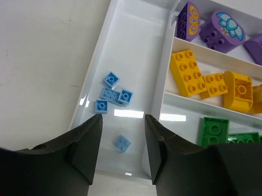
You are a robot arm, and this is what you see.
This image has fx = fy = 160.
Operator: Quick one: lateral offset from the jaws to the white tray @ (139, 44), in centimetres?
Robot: 1.8 centimetres to the right, roughly.
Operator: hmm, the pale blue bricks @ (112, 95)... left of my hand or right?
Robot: Easy: left.
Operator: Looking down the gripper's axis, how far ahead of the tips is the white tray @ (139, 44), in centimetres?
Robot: The white tray @ (139, 44) is 13.5 centimetres ahead.
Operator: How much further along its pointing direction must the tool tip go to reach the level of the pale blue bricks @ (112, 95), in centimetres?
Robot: The pale blue bricks @ (112, 95) is 5.9 centimetres ahead.
